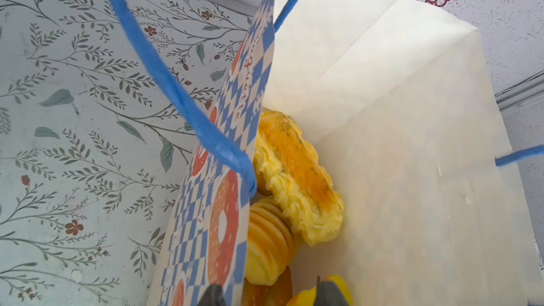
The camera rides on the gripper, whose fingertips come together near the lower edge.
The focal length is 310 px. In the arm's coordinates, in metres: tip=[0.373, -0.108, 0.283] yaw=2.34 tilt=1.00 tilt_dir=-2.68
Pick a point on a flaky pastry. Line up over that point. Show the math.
Flaky pastry: pixel (299, 179)
Going straight down, the gripper lands at: (201, 298)
Gap right in the image ≈ 0.098 m
Gap up in the image ≈ 0.089 m
Image right, in the arm's axes = (cos(yaw), sin(yaw)) = (cos(2.34), sin(2.34)) = (-0.696, 0.718)
Image up, in the arm's axes = (-sin(yaw), cos(yaw)) = (-0.718, -0.696)
Move = gap right × image right + gap up × image up = 0.098 × (-0.696, 0.718) + 0.089 × (-0.718, -0.696) = (-0.132, 0.008) m
New position = tip + move = (0.373, -0.108) + (-0.132, 0.008) = (0.241, -0.100) m
Length of the move = √((-0.132)² + 0.008²) = 0.132 m
Lined up before moving (within 0.02 m)? 0.132 ≥ 0.02, so no
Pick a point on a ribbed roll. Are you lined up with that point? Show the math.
Ribbed roll: pixel (265, 247)
Going straight down, the gripper lands at: (201, 298)
Gap right in the image ≈ 0.070 m
Gap up in the image ≈ 0.034 m
Image right, in the arm's axes = (cos(yaw), sin(yaw)) = (cos(2.34), sin(2.34)) = (-0.696, 0.718)
Image up, in the arm's axes = (-sin(yaw), cos(yaw)) = (-0.718, -0.696)
Move = gap right × image right + gap up × image up = 0.070 × (-0.696, 0.718) + 0.034 × (-0.718, -0.696) = (-0.073, 0.027) m
New position = tip + move = (0.373, -0.108) + (-0.073, 0.027) = (0.300, -0.081) m
Length of the move = √((-0.073)² + 0.027²) = 0.078 m
Lined up (within 0.02 m)? 0.078 ≥ 0.02, so no
